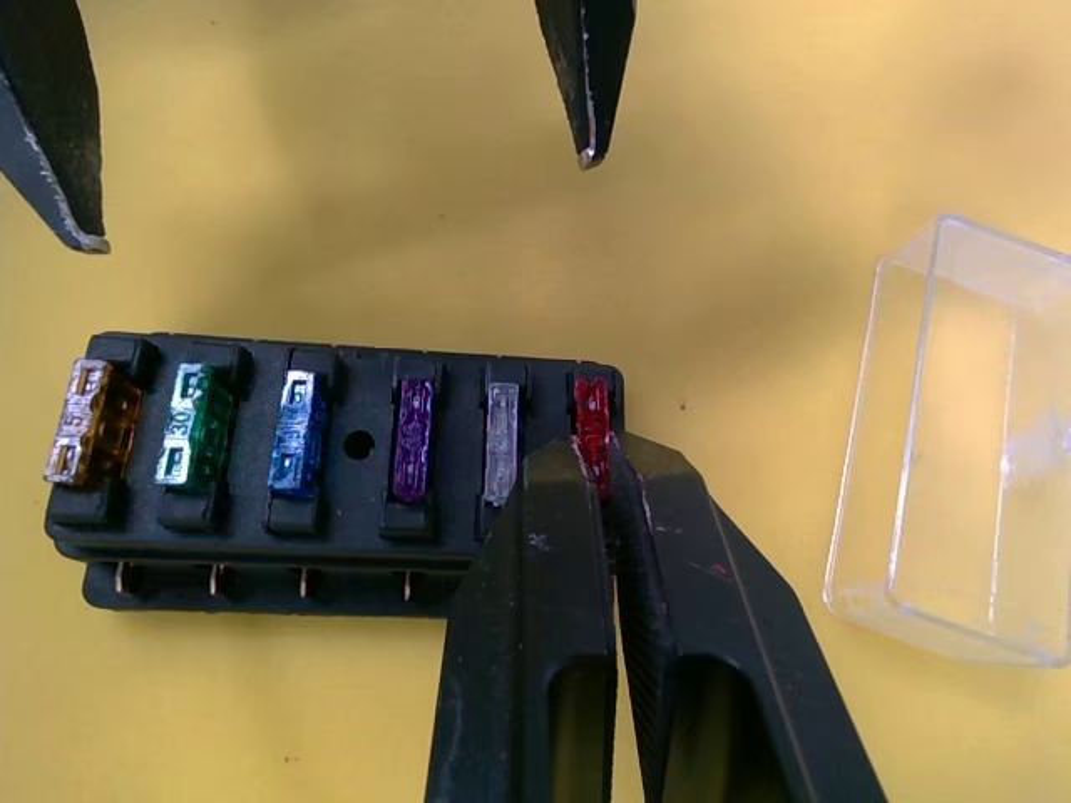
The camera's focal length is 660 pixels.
<question>If only the right half of the picture were blacked out, would the black fuse box at (231, 544) be mostly blacked out too?</question>
<answer>no</answer>
<question>To have a horizontal scan of the image reach the red fuse at (589, 392) only after the green fuse at (191, 464), should it begin at the left or right edge?</question>
<answer>left</answer>
<question>To set a cup down as far from the black fuse box at (231, 544) as possible, which side of the image should it go on, left or right?</question>
<answer>right</answer>
<question>If the photo were cut along a vertical line running between the red fuse at (589, 392) and the green fuse at (191, 464), which piece would hold the green fuse at (191, 464), the left or right one?</question>
<answer>left</answer>
